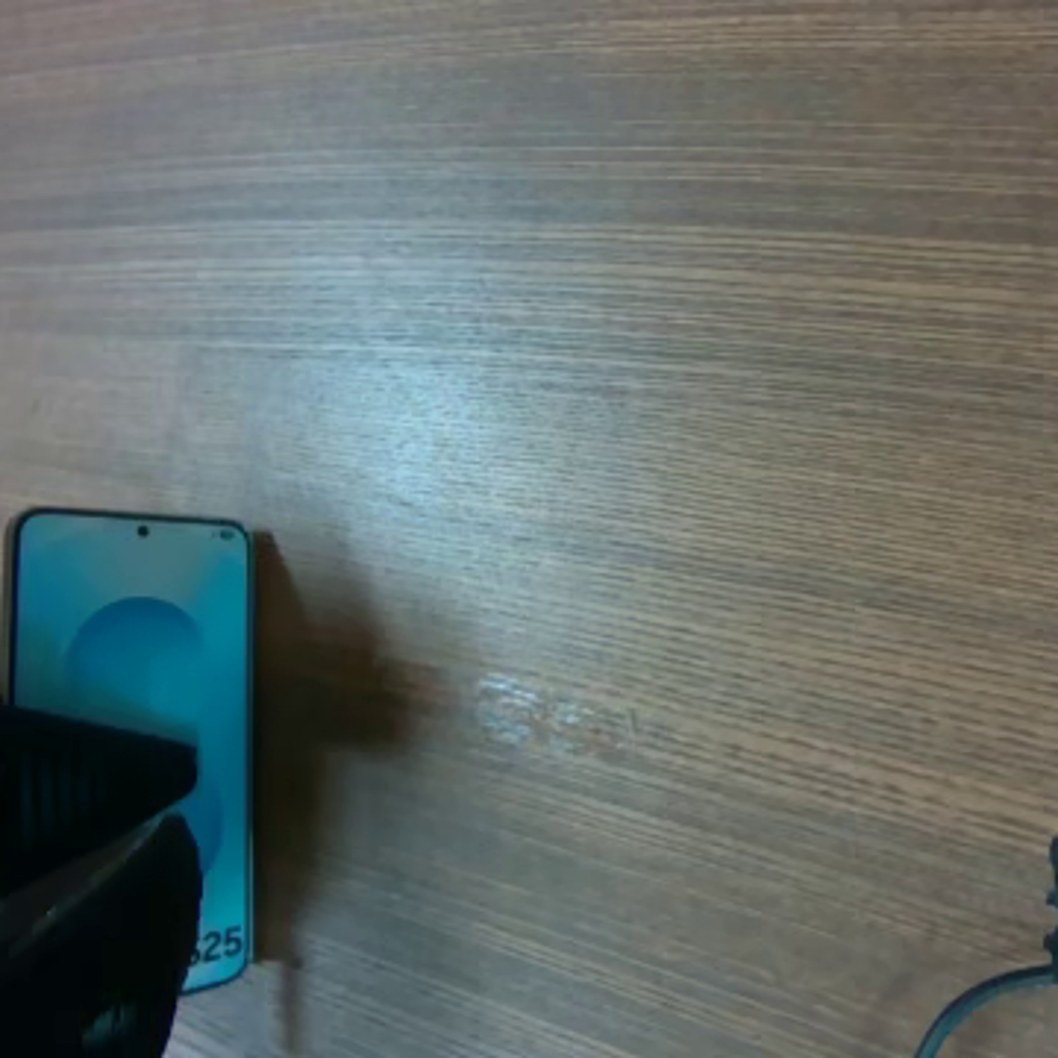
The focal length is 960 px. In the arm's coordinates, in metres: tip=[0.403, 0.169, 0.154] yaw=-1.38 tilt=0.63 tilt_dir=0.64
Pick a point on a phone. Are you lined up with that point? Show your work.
Phone: at (127, 621)
Going straight down, the gripper lands at: (846, 738)
Error right in the image: about -0.202 m
Error up in the image: about 0.029 m
Image right, in the arm's axes = (cos(yaw), sin(yaw)) = (cos(-1.38), sin(-1.38)) = (0.190, -0.982)
Image up, in the arm's axes = (-sin(yaw), cos(yaw)) = (0.982, 0.190)
Move = error right * image right + error up * image up = -0.202 * (0.190, -0.982) + 0.029 * (0.982, 0.190) = (-0.010, 0.204) m
New position = tip + move = (0.403, 0.169) + (-0.010, 0.204) = (0.393, 0.373) m
Distance to move = sqrt((-0.010)^2 + 0.204^2) = 0.204 m
Lined up (within 0.02 m)? 0.204 >= 0.02, so no
